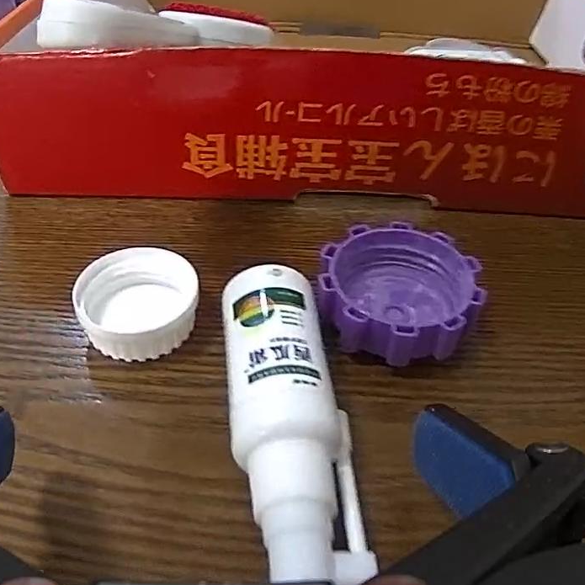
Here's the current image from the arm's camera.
Picture the camera frozen in place: which way must the white cap at column 136, row 300 move to reach the horizontal centre of the image?

Right

Which way along the image's horizontal axis does the small white spray bottle need to go to meet the purple cap at column 398, row 292? Reply with left or right.

Right

With the gripper fingers opening to 10 centimetres, is the purple cap at column 398, row 292 too wide to fit between them? Reply YES or NO.

NO

